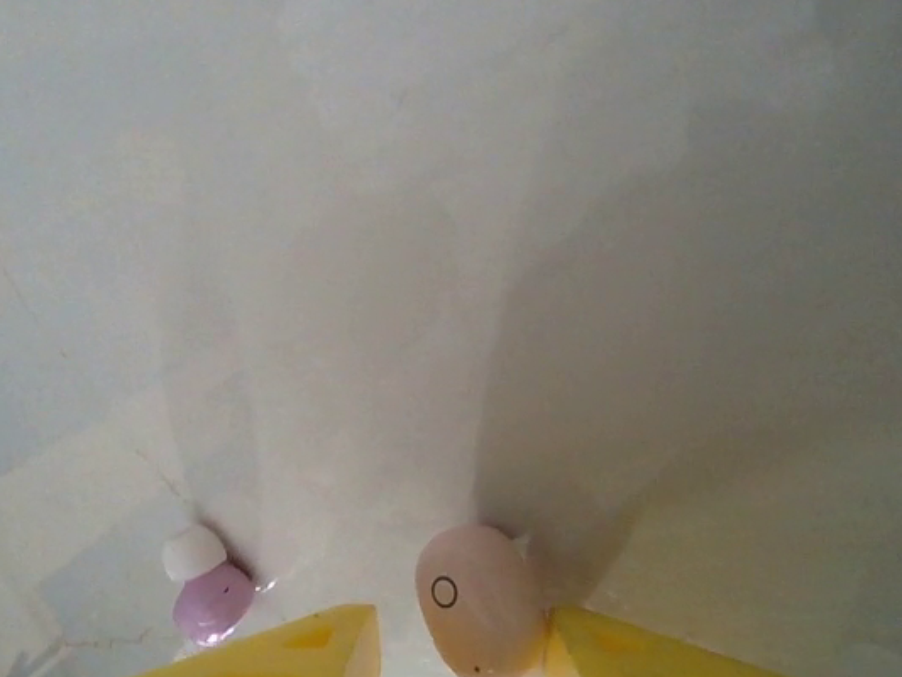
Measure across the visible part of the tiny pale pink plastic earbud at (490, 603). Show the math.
Physical size ≈ 1.6 cm
Edge pixels: (426, 621), (537, 591)
Apparent size = √((537 − 426)² + (621 − 591)²) = 115 px
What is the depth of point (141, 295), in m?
0.11
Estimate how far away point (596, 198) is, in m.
0.06
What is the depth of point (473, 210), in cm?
6.8
